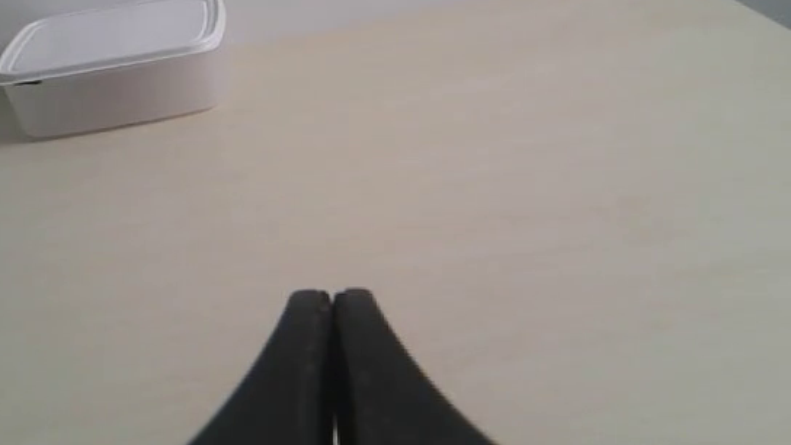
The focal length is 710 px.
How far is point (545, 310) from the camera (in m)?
0.373
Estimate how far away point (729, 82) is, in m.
0.540
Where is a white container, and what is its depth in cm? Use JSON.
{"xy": [137, 61], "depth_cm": 58.7}
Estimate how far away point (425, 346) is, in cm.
36.3
